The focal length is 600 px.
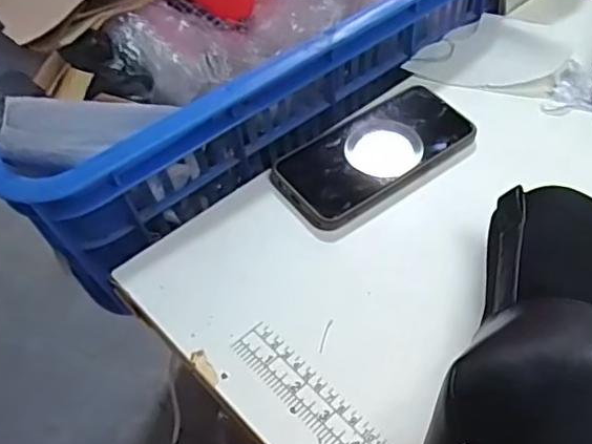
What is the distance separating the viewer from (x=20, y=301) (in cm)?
127.9

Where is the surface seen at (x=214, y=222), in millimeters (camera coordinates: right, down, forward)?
(-55, 1, 450)

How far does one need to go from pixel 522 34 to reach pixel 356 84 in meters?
0.160

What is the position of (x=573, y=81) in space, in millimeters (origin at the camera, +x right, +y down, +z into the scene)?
(241, -123, 493)

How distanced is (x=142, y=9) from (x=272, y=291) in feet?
0.779

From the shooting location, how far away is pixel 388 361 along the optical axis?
0.372 metres

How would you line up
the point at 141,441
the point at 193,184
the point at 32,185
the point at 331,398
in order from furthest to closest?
1. the point at 141,441
2. the point at 193,184
3. the point at 32,185
4. the point at 331,398

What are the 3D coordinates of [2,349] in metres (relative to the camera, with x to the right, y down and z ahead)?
(-0.530, 0.239, 1.236)

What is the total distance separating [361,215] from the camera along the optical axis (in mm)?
438

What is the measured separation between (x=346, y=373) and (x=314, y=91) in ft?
0.834

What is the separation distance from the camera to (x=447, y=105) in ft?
1.609

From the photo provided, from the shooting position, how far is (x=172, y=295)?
419 mm

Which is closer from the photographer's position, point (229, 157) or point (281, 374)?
point (281, 374)

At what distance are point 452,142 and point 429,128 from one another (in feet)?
0.072

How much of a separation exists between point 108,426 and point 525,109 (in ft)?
3.082

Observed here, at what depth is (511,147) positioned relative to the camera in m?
0.466

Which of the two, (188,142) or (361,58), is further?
(361,58)

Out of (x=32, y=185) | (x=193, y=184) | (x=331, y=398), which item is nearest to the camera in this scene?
(x=331, y=398)

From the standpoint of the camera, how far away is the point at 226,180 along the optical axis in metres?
0.529

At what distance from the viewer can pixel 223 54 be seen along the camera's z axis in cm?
49.9

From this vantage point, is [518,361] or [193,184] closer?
[518,361]

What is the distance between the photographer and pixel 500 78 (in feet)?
1.688

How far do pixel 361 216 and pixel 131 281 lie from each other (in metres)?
0.161
